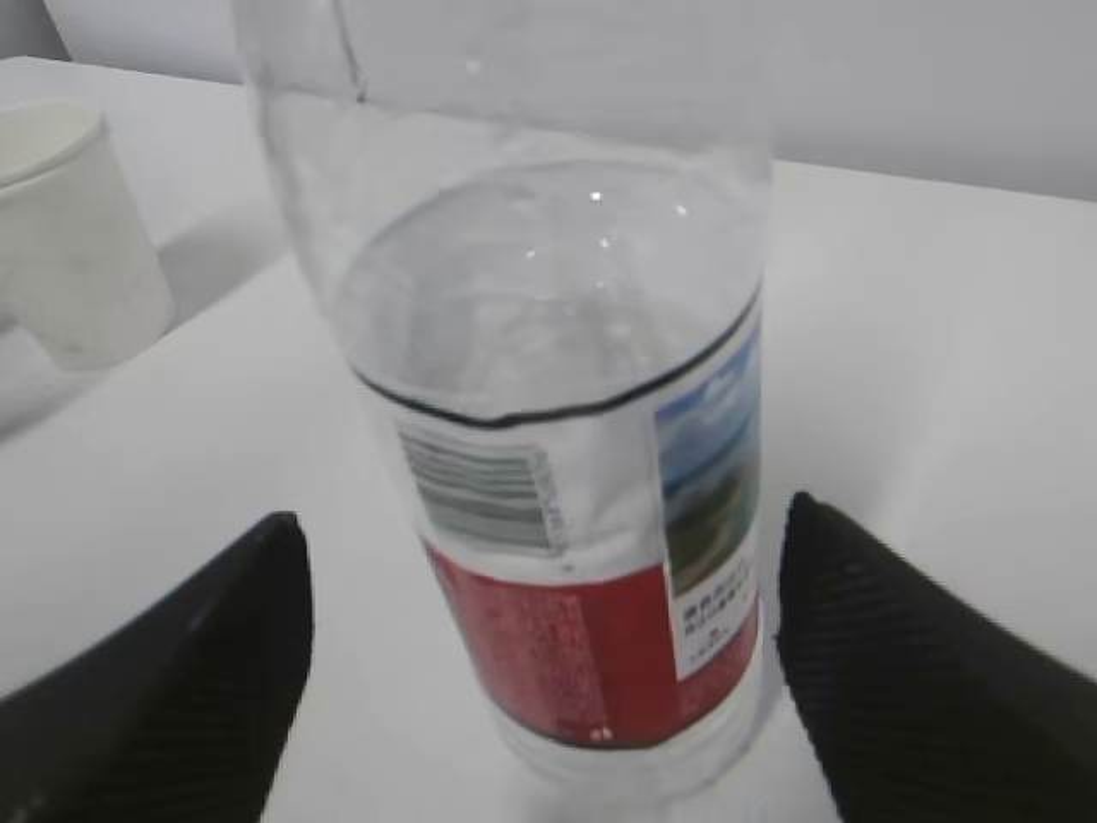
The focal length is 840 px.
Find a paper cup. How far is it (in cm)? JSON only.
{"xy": [81, 278], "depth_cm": 32.6}
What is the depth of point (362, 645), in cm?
22.7
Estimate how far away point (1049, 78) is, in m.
0.326
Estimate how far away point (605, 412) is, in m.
0.105
